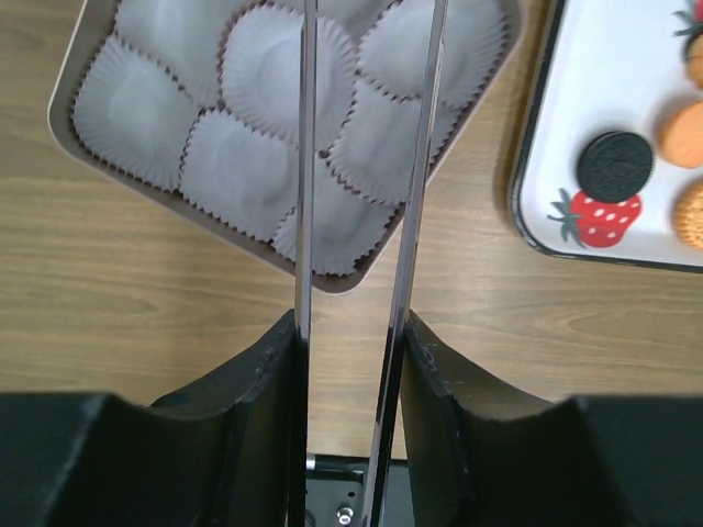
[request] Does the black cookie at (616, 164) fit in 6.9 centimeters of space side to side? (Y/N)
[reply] Y
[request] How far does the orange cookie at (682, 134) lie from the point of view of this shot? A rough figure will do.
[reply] It's 26 centimeters away.
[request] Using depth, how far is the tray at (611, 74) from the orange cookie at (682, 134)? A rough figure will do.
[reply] Around 6 centimeters, point to point.
